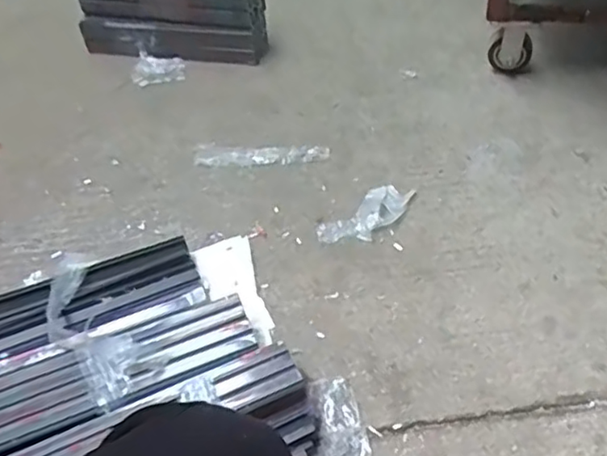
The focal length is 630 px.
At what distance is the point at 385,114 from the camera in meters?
1.344

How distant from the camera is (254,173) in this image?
4.102 feet

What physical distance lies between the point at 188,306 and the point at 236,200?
0.318 metres

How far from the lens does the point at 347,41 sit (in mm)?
1625

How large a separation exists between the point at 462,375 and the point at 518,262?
234 millimetres

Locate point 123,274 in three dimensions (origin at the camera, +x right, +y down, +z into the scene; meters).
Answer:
(-0.277, 0.072, 1.007)

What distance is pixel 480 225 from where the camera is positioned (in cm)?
108.1

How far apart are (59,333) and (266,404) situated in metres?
0.317

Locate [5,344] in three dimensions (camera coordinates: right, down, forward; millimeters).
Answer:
(-417, 164, 933)

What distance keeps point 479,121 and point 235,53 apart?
587 mm

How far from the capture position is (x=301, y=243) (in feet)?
3.606

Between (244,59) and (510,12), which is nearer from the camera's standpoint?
(510,12)

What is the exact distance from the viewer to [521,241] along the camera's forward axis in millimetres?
1039

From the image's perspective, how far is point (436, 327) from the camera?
95.1 cm

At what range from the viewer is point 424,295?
997mm

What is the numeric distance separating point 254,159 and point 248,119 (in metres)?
0.080

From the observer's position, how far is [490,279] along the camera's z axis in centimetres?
99.7

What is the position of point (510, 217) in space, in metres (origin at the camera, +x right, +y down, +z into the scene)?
(0.366, -0.018, 1.081)

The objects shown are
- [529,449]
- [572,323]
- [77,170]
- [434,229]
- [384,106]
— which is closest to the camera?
[529,449]

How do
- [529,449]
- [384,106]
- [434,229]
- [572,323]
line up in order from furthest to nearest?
[384,106], [434,229], [572,323], [529,449]

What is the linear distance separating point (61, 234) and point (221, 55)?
581 millimetres

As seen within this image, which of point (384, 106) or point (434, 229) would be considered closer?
point (434, 229)

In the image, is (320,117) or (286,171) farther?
(320,117)
